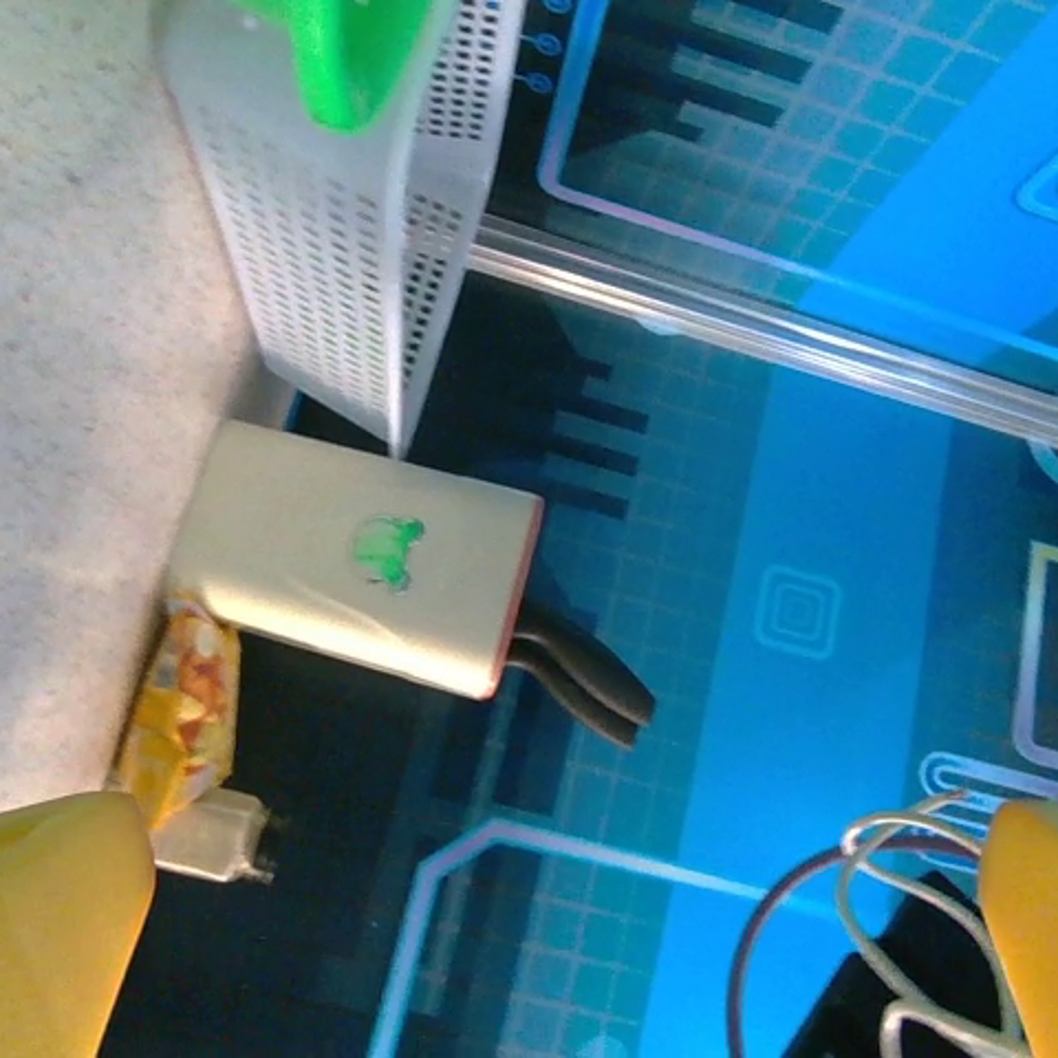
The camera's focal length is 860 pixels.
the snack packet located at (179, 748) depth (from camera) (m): 0.48
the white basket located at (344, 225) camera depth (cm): 34
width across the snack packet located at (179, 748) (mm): 58
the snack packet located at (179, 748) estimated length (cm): 12
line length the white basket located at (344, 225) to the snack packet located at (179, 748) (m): 0.30
